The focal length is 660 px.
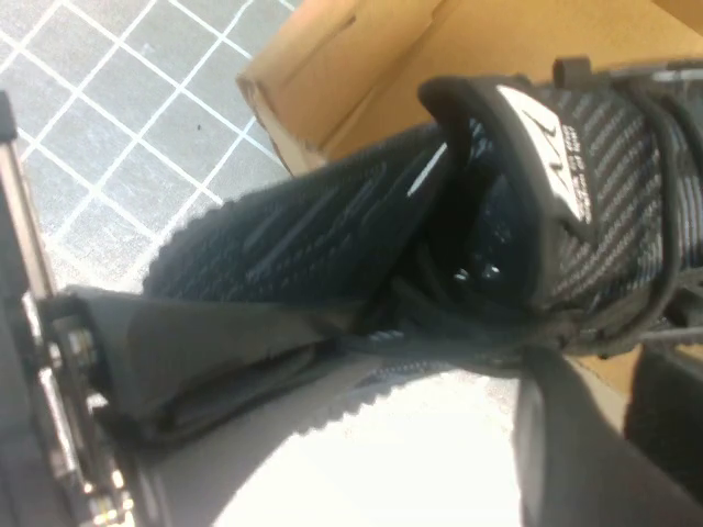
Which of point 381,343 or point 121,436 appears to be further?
point 381,343

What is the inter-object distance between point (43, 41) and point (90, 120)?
61 millimetres

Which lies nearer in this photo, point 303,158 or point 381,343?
point 381,343

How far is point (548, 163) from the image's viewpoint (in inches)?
5.88

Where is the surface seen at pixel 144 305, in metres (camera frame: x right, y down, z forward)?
(-0.039, 0.007, 0.130)

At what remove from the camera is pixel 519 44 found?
0.38 meters

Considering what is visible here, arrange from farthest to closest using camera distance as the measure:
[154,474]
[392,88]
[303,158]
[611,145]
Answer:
[392,88] > [303,158] > [611,145] > [154,474]

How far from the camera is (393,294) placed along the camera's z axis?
173mm

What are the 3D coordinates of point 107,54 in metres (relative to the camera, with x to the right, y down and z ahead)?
(-0.142, -0.131, 0.402)

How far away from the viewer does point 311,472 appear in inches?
13.99

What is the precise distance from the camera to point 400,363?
17.0cm

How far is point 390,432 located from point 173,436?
0.781 ft

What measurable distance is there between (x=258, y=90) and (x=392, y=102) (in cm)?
13.9

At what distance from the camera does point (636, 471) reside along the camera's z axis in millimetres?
59

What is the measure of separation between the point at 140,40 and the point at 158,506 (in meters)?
0.34

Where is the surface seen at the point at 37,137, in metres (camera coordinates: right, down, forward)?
(-0.181, -0.080, 0.397)

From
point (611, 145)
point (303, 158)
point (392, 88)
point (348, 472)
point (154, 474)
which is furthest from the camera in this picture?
point (392, 88)

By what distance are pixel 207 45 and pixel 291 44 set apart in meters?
0.16

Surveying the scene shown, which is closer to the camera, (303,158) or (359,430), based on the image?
(303,158)

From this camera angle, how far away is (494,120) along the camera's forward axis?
0.495 ft

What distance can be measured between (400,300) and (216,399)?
5.6 centimetres

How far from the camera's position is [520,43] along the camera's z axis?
37.8 centimetres

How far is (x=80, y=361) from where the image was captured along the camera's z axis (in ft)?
0.41
